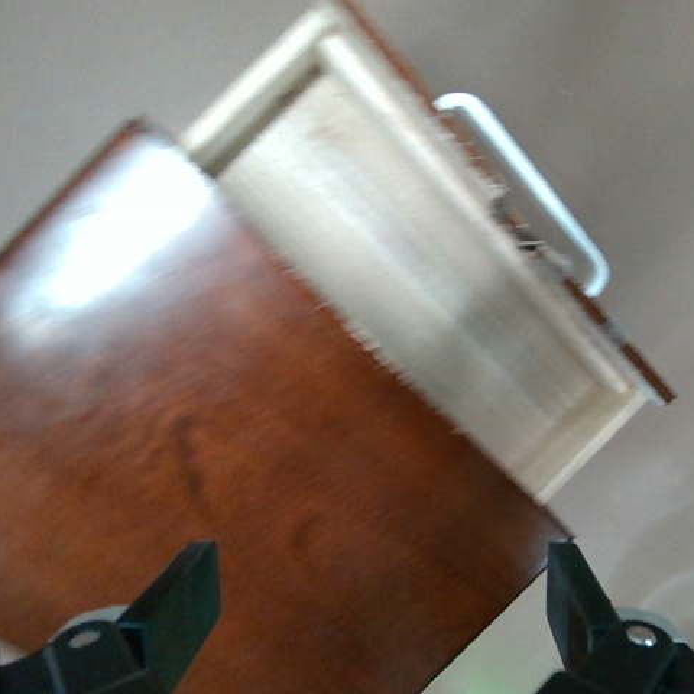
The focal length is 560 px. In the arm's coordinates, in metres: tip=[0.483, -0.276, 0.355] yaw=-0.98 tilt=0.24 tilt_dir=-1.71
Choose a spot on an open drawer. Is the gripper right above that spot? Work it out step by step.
Open drawer: pixel (427, 289)
Going straight down, the gripper lands at: (348, 401)
Error right in the image ≈ 0.064 m
Error up in the image ≈ 0.046 m
Image right, in the arm's axes = (cos(yaw), sin(yaw)) = (cos(-0.98), sin(-0.98)) = (0.557, -0.830)
Image up, in the arm's axes = (-sin(yaw), cos(yaw)) = (0.830, 0.557)
Move = error right × image right + error up × image up = 0.064 × (0.557, -0.830) + 0.046 × (0.830, 0.557) = (0.074, -0.027) m
Goal = tip + move = (0.483, -0.276) + (0.074, -0.027) = (0.557, -0.303) m
Length of the move = √(0.074² + (-0.027)²) = 0.079 m
Lined up (within 0.02 m)? 0.079 ≥ 0.02, so no
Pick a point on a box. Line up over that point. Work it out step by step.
Box: pixel (210, 433)
Going straight down, the gripper lands at: (348, 401)
Error right in the image ≈ -0.074 m
Error up in the image ≈ -0.012 m
Image right, in the arm's axes = (cos(yaw), sin(yaw)) = (cos(-0.98), sin(-0.98)) = (0.557, -0.830)
Image up, in the arm's axes = (-sin(yaw), cos(yaw)) = (0.830, 0.557)
Move = error right × image right + error up × image up = -0.074 × (0.557, -0.830) + (-0.012) × (0.830, 0.557) = (-0.051, 0.055) m
Goal = tip + move = (0.483, -0.276) + (-0.051, 0.055) = (0.432, -0.221) m
Length of the move = √((-0.051)² + 0.055²) = 0.075 m
Lined up before the move (within 0.02 m)? 0.075 ≥ 0.02, so no
